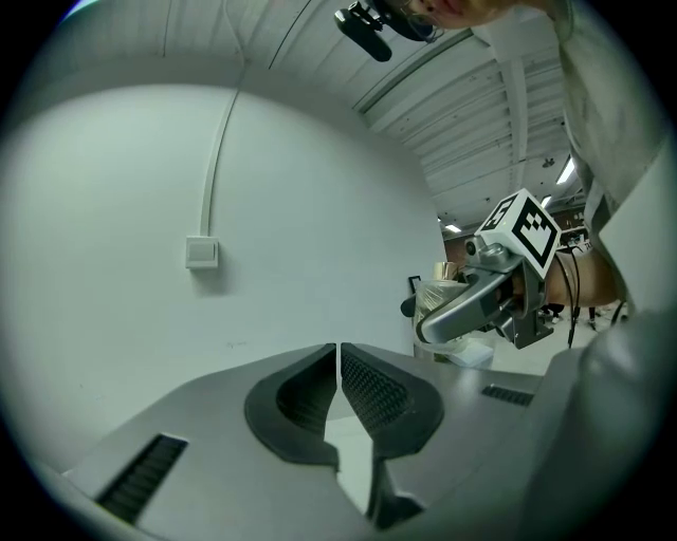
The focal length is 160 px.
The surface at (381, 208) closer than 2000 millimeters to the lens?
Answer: Yes.
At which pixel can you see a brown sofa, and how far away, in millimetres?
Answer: I can't find the brown sofa in this picture.
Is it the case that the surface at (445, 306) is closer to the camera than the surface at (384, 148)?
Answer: Yes.
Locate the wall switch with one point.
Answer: (201, 253)
